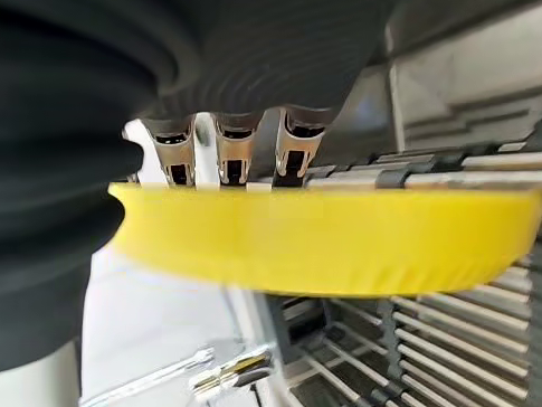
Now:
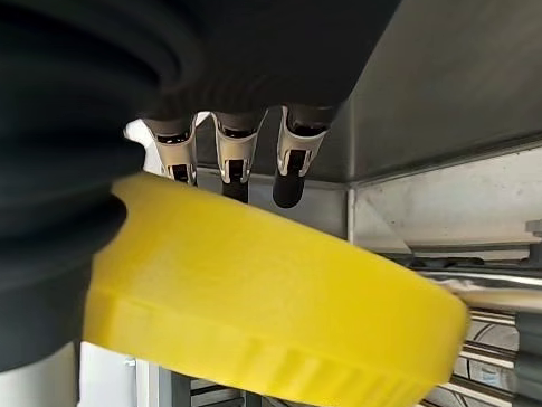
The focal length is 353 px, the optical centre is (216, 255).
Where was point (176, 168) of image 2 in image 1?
on the gripper
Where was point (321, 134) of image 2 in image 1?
on the gripper
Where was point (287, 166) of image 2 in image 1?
on the gripper
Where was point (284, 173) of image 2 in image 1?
on the gripper
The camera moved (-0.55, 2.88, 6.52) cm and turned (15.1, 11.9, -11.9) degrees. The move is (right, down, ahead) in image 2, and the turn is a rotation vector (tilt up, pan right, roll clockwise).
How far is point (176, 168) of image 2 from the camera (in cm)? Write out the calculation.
Match in image 1: it moves with the camera, so can't triangulate
Estimated depth ~ 16.6 cm
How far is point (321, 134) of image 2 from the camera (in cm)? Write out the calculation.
Match in image 1: it moves with the camera, so can't triangulate
Estimated depth ~ 14.0 cm
